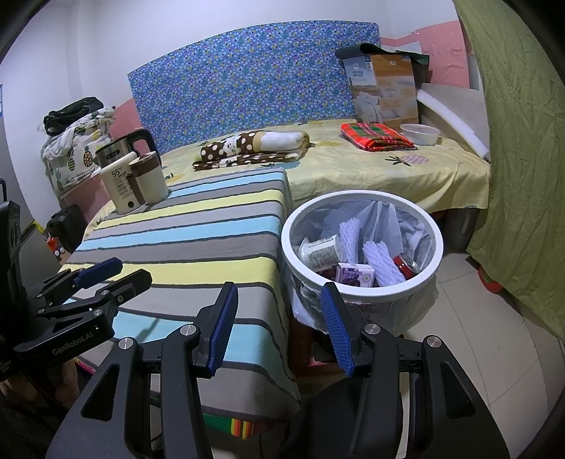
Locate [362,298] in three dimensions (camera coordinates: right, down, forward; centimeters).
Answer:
(9.0, 6.7, 20.8)

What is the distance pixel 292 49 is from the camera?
42.73 inches

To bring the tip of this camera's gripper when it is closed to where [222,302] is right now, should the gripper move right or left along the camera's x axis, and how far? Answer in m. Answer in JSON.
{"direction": "left", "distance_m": 0.027}

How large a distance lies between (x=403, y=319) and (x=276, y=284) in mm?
180

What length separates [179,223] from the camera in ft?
1.361

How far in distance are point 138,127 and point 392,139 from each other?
1778 millimetres

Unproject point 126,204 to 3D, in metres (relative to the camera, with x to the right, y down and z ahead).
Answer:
(-0.440, -0.087, 0.528)

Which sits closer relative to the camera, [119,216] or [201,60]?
[119,216]

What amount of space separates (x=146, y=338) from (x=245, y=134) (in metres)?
0.856

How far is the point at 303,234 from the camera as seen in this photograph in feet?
1.216

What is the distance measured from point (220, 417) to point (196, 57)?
1788mm

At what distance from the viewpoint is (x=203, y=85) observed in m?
1.230

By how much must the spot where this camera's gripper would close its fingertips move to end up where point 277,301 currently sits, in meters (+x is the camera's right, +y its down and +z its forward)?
(0.001, 0.049, 0.139)

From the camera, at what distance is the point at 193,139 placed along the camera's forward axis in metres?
1.474

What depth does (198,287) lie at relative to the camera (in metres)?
0.265

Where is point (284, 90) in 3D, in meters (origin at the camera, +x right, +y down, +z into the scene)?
(0.056, -0.997, 1.276)

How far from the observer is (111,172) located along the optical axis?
46.3 cm

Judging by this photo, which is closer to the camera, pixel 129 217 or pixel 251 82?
pixel 129 217

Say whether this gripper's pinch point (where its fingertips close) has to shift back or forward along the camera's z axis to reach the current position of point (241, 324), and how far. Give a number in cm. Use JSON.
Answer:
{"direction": "forward", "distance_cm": 8.3}

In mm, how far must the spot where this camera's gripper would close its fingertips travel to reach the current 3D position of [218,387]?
118

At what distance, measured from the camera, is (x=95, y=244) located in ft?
1.387

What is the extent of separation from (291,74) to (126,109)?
1.309m

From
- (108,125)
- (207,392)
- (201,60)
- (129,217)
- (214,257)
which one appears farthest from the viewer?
(201,60)

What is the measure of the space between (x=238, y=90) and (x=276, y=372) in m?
1.595

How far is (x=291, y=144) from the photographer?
0.795m

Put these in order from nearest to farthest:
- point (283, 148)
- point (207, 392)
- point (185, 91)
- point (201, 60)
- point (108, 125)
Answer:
1. point (207, 392)
2. point (283, 148)
3. point (108, 125)
4. point (201, 60)
5. point (185, 91)

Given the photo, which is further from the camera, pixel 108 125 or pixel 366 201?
pixel 108 125
